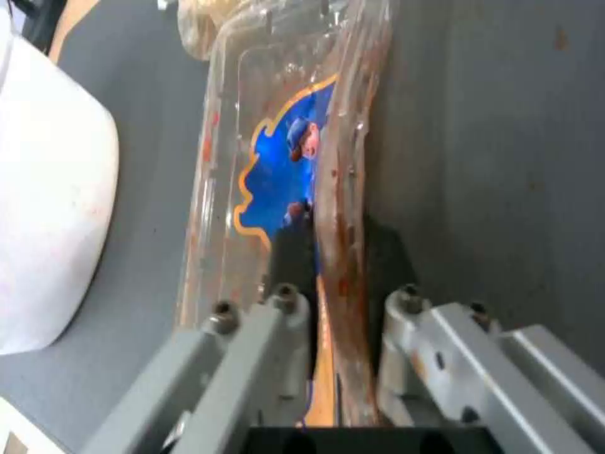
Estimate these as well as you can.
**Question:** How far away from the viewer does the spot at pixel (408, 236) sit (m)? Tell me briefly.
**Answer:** In camera coordinates, the spot at pixel (408, 236) has a depth of 0.122 m.

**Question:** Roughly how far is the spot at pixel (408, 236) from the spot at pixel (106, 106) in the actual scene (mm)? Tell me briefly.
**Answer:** The spot at pixel (408, 236) and the spot at pixel (106, 106) are 332 mm apart.

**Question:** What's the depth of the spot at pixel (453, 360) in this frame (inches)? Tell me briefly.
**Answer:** The estimated depth of the spot at pixel (453, 360) from the camera is 2.7 in.

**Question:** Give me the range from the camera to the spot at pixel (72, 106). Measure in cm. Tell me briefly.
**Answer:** The depth of the spot at pixel (72, 106) is 24.5 cm.

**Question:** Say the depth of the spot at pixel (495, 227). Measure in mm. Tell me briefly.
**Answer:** Looking through the camera, the spot at pixel (495, 227) is about 106 mm away.

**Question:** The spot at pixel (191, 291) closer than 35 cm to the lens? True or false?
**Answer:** True

